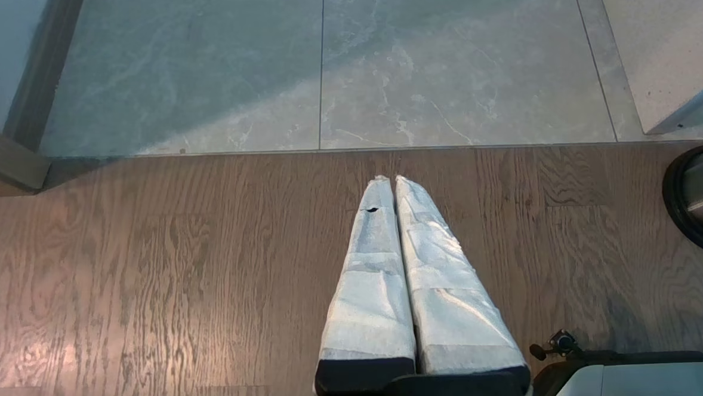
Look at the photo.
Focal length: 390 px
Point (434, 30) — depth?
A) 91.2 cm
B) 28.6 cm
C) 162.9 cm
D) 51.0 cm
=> A
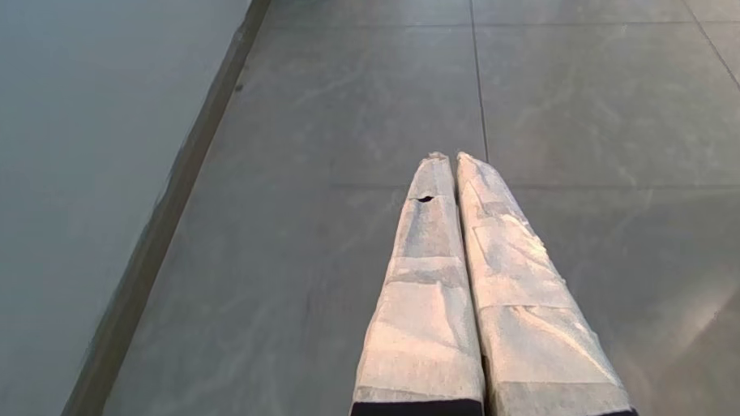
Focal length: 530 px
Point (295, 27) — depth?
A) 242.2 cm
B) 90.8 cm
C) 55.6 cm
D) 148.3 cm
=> D
